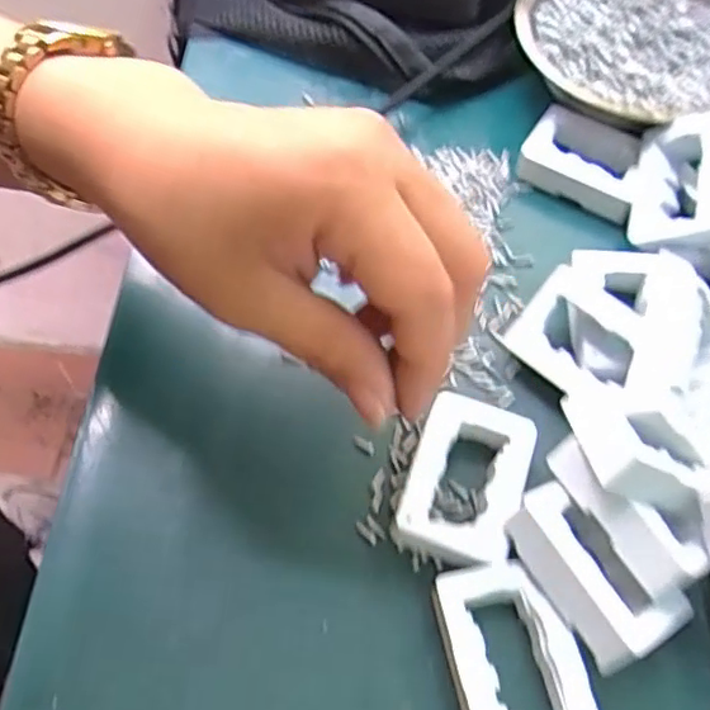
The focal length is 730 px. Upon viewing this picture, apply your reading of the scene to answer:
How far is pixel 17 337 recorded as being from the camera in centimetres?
111.0

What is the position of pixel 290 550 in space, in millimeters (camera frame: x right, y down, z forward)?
(-23, 70, 261)

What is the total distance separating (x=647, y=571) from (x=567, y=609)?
28 millimetres

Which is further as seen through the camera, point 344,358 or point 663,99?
point 663,99

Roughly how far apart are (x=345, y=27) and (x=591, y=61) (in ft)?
0.410

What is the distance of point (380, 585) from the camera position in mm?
253

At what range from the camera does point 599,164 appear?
1.125ft

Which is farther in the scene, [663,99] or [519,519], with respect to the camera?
[663,99]

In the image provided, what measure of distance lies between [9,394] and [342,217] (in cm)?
119.5

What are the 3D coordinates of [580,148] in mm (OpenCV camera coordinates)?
(107, -98, 349)

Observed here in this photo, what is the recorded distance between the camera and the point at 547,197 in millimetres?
351

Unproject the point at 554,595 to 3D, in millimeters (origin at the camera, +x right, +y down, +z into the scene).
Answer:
(65, 78, 236)

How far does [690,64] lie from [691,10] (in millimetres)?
34

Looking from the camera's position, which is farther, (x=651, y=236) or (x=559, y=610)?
(x=651, y=236)

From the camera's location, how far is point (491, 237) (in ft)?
1.091

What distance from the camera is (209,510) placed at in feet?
0.887

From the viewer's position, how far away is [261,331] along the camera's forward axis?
21.0 centimetres

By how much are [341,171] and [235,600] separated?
15.4 centimetres

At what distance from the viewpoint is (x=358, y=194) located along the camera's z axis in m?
0.179

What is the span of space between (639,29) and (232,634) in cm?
35.1

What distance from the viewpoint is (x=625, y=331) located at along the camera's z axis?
274 millimetres

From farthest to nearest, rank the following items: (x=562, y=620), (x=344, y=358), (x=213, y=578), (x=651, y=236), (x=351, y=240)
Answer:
1. (x=651, y=236)
2. (x=213, y=578)
3. (x=562, y=620)
4. (x=344, y=358)
5. (x=351, y=240)

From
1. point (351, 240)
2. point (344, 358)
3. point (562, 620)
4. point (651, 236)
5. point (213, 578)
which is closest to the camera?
point (351, 240)
